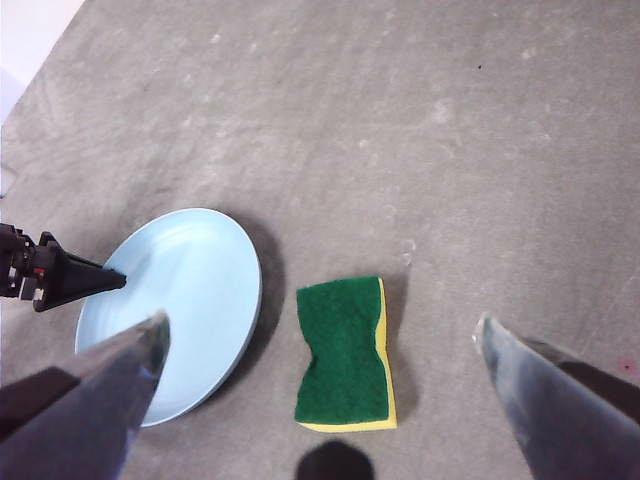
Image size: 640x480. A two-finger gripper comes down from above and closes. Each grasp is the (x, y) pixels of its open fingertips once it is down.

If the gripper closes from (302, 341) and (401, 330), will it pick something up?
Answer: Yes

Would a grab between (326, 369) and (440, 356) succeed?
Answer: No

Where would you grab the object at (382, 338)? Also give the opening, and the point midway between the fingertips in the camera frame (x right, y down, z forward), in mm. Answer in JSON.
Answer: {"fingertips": [[303, 360], [403, 350]], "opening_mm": 80, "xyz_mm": [17, 87, 334]}

